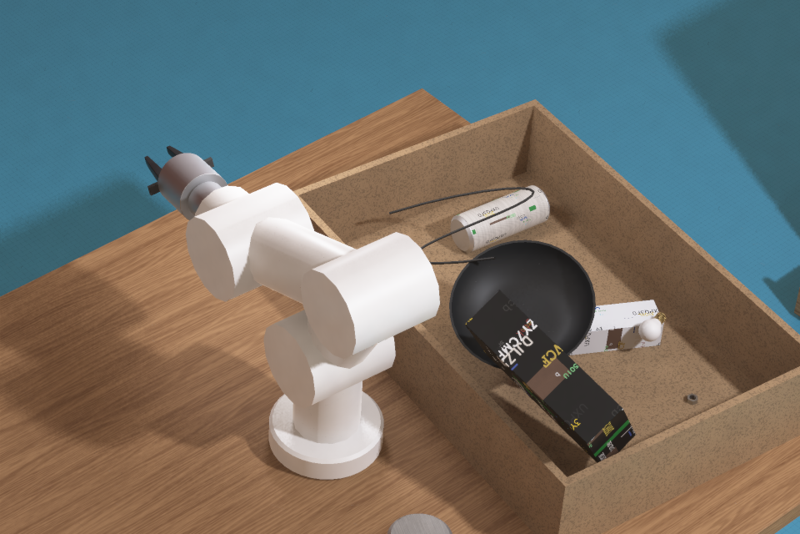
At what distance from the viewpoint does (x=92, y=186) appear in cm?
398.9

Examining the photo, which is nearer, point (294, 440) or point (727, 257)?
point (294, 440)

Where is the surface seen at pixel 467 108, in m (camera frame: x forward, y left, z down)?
(4.217, -0.129, -0.302)

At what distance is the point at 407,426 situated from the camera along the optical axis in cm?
273.6

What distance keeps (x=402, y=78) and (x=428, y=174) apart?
1.304 meters

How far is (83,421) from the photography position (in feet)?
8.905

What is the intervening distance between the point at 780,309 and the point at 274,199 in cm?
147.9

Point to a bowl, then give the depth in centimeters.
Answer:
(531,288), 279.5 centimeters

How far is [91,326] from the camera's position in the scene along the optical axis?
284.1 cm

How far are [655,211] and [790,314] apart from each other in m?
1.015

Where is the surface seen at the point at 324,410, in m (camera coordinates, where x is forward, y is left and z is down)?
(2.621, 0.089, 0.169)

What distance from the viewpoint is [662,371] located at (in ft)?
9.275

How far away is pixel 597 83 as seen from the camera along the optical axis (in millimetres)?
4297

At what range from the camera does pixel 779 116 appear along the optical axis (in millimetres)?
4246

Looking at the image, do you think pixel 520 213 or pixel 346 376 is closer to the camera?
pixel 346 376

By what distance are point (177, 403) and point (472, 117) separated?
5.165 ft

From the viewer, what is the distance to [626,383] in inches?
110.55

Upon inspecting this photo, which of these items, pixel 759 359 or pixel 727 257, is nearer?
pixel 759 359
